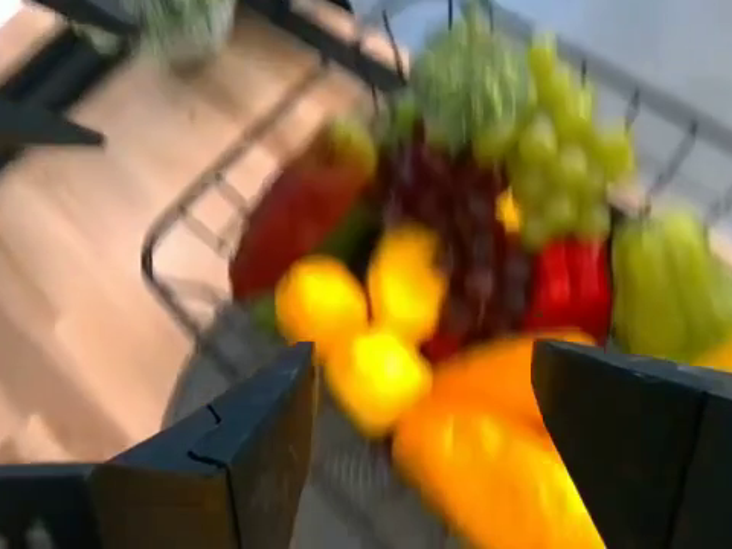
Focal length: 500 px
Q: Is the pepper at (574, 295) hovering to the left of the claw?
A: No.
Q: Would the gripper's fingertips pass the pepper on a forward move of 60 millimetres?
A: No.
